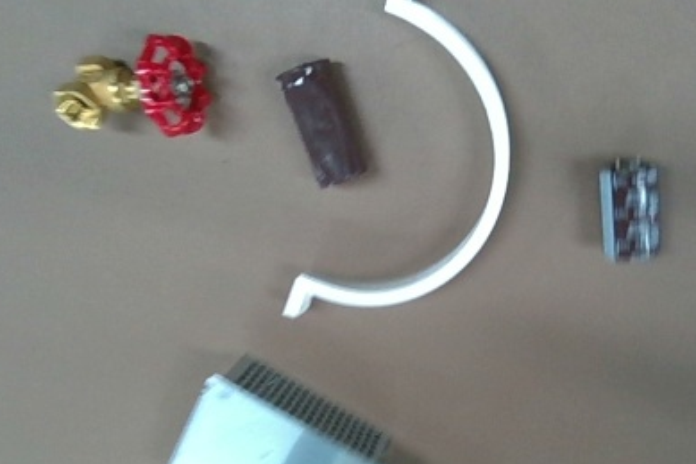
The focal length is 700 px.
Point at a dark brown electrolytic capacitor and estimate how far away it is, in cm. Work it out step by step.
Location: (312, 88)
Edge pixels: (304, 65), (346, 179)
Span in pixels = √((346 - 304)² + (179 - 65)²) = 121 px
Actual span ≈ 6.0 cm
Depth = focal length · actual span / span in pixels = 700 · 6.0 / 121 = 34.7 cm
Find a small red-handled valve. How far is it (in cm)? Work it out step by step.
Location: (163, 85)
Edge pixels: (77, 78), (205, 88)
Span in pixels = √((205 - 77)² + (88 - 78)²) = 128 px
Actual span ≈ 6.7 cm
Depth = focal length · actual span / span in pixels = 700 · 6.7 / 128 = 36.6 cm
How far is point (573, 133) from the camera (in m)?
0.362
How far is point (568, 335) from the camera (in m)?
0.404
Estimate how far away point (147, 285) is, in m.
0.429
